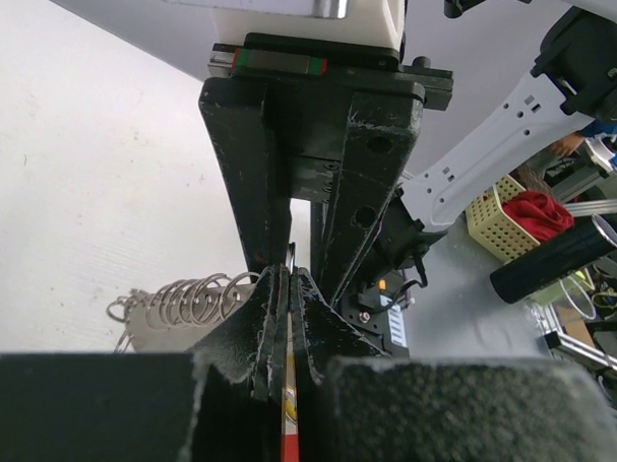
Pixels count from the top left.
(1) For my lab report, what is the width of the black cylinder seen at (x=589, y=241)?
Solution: about 6.6 cm
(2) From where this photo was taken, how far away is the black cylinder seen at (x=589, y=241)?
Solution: about 72.7 cm
